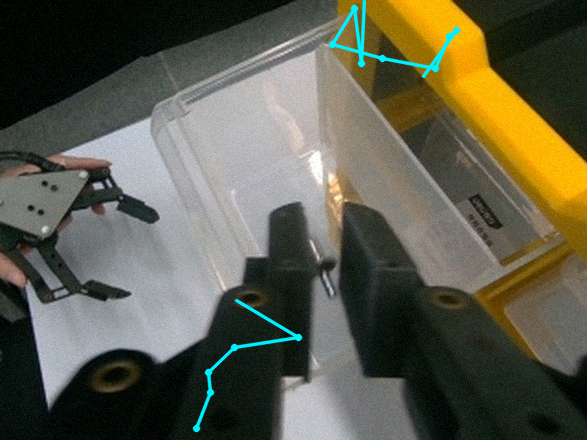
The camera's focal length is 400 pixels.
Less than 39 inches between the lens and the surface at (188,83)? no
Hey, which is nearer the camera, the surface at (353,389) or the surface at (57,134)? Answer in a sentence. Checking the surface at (353,389) against the surface at (57,134), the one with less depth is the surface at (353,389).
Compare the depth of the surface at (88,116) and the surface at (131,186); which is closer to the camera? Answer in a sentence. Of the surface at (88,116) and the surface at (131,186), the lower depth value goes to the surface at (131,186).
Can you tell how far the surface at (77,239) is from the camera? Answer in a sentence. The surface at (77,239) appears at a camera distance of 18.1 inches.
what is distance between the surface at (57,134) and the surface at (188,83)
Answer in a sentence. The straight-line distance between the surface at (57,134) and the surface at (188,83) is 17.4 inches.
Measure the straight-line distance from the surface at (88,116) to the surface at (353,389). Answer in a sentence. A straight line from the surface at (88,116) to the surface at (353,389) would be 49.0 inches long.
